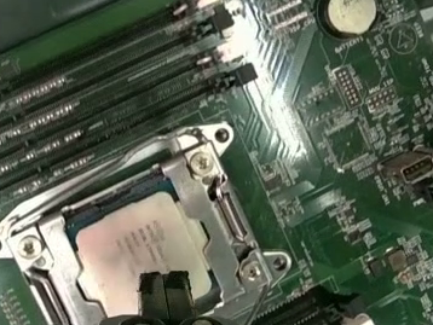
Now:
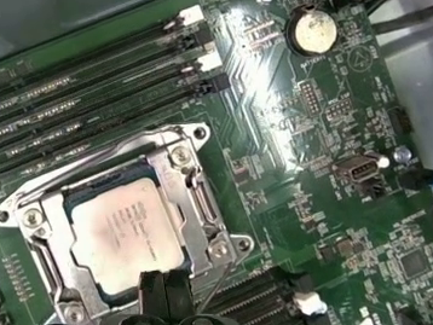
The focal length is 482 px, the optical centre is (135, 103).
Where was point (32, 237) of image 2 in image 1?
[30, 269]
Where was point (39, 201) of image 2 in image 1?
[36, 226]
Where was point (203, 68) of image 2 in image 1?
[224, 58]
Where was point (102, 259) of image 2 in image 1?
[114, 290]
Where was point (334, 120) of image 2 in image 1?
[377, 111]
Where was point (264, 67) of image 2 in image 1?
[292, 53]
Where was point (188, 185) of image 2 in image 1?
[211, 197]
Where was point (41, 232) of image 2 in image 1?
[41, 262]
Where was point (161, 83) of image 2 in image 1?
[174, 79]
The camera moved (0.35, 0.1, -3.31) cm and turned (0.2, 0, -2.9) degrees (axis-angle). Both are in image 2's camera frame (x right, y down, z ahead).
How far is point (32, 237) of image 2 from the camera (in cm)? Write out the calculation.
Match in image 1: (30, 269)
Lens distortion: small
Corrected for the turn = (30, 269) rotated by (-0.2, 0, 2.9) degrees = (22, 265)
Disparity in y = 265 − 237 = 28 px
Pixels from centre = 265 − 103 = 162 px
Depth = (focal length × move down − pixels from centre × move ahead) / disparity = (482 × 0.1 − 162 × (-3.31)) / 28 = (48.2 − (-536.22)) / 28 = 584.42 / 28 = 20.9 cm
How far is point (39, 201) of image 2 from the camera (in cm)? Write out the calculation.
Match in image 1: (36, 226)
Lens distortion: small
Corrected for the turn = (36, 226) rotated by (-0.2, 0, 2.9) degrees = (30, 223)
Disparity in y = 223 − 201 = 22 px
Pixels from centre = 223 − 103 = 120 px
Depth = (focal length × move down − pixels from centre × move ahead) / disparity = (482 × 0.1 − 120 × (-3.31)) / 22 = (48.2 − (-397.2)) / 22 = 445.4 / 22 = 20.2 cm
